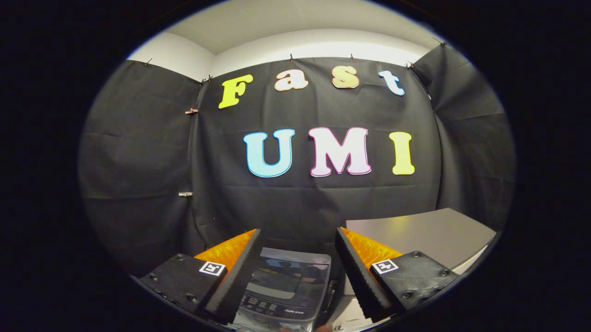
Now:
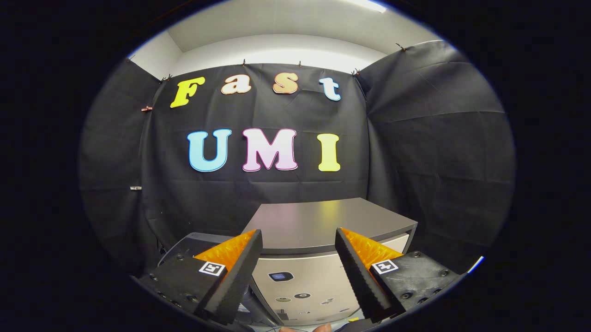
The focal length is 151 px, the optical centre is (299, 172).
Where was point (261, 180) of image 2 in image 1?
[331, 186]
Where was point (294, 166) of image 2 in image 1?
[368, 169]
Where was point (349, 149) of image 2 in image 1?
[422, 149]
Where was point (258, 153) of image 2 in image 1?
[328, 156]
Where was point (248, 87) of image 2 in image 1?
[305, 82]
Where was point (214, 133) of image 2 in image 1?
[275, 133]
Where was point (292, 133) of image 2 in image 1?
[364, 131]
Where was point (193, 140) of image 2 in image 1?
[251, 142]
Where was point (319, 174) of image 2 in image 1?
[393, 177]
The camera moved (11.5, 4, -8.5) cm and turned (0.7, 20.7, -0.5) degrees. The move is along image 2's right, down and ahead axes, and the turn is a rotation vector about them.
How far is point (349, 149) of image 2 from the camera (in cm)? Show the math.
Same point in image 1: (422, 149)
Lens distortion: too large to triangulate
Estimated depth ≈ 100.6 cm
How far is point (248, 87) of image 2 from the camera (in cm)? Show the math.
Same point in image 1: (305, 82)
Lens distortion: too large to triangulate
Estimated depth ≈ 91.9 cm
